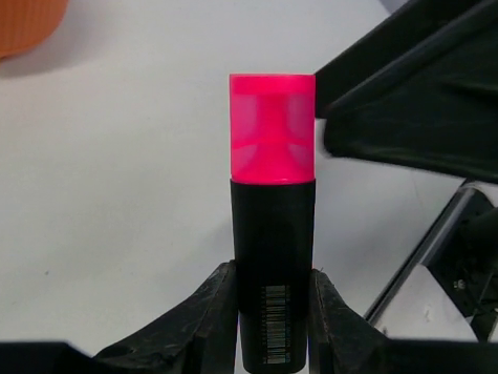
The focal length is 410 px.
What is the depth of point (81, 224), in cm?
26.0
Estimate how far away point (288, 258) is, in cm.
13.5
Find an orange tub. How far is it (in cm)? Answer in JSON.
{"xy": [4, 14], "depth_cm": 23.0}
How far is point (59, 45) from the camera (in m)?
0.30
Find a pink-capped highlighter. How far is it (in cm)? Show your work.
Location: (273, 184)
Edges: (233, 224), (312, 224)
Size in pixels = 312 − 233 = 79 px
Real size ≈ 2.6 cm
Distance from the camera = focal length × real size / size in pixels = 410 × 2.6 / 79 = 13.5 cm
